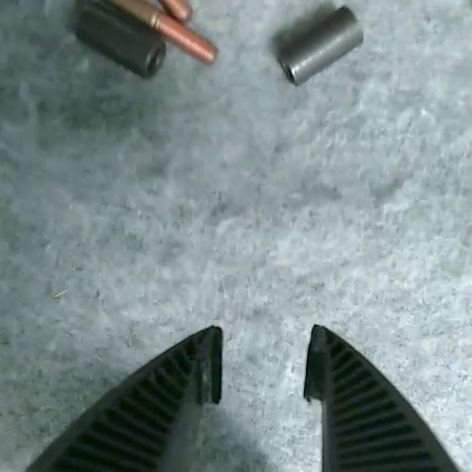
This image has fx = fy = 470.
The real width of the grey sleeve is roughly 0.017m.
